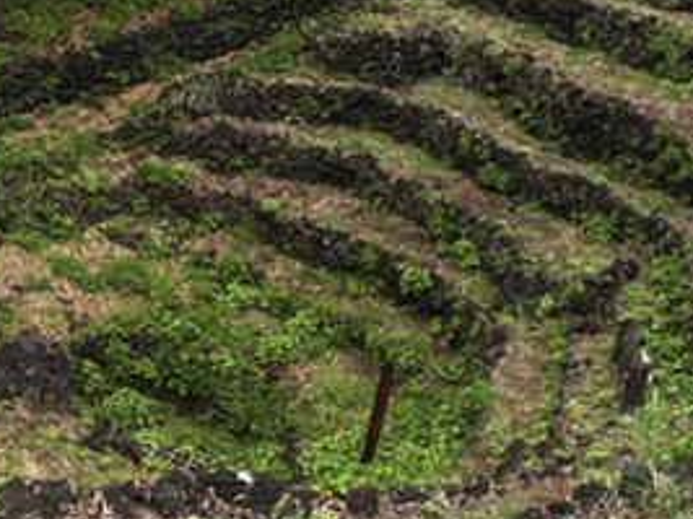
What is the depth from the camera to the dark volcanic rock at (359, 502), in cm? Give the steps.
Opposite edges: (343, 498), (380, 498)
Physical span across the view ~ 37.8 cm
Apparent span = 380 - 343 = 37 px
Focal length ~ 1330 px
Distance = focal length * physical span / apparent span = 1330 * 37.8 / 37 = 1358.8 cm
